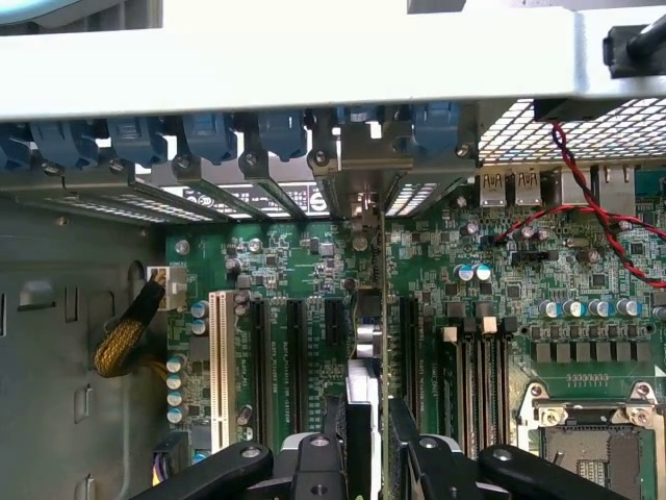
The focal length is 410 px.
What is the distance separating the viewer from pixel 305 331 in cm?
22.7

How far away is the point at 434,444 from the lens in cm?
9.7

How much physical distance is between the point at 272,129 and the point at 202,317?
146 millimetres

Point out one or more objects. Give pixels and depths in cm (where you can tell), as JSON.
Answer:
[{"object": "gpu", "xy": [382, 303]}, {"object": "yellow braided cable", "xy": [124, 332]}, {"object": "green motherboard", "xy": [303, 260], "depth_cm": 22.9}, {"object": "blue clips", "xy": [281, 132], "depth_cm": 10.8}]

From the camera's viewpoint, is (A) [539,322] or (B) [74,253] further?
(A) [539,322]

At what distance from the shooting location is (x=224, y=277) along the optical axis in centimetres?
23.0

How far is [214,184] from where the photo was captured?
0.444 ft

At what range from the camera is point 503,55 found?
0.247 feet

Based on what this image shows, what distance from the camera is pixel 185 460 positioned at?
0.731ft

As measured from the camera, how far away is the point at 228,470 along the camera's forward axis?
85 millimetres

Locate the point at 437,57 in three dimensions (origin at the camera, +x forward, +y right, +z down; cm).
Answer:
(7.6, 2.0, -3.7)

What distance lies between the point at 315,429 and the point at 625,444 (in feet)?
0.543

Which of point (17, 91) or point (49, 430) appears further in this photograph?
point (49, 430)

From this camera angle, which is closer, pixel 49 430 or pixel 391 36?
pixel 391 36

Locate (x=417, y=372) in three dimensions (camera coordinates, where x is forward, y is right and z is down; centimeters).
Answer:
(22.1, 4.6, 6.4)

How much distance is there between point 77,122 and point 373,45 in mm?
84

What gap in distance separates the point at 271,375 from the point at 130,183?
13.8cm

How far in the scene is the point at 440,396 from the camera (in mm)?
223
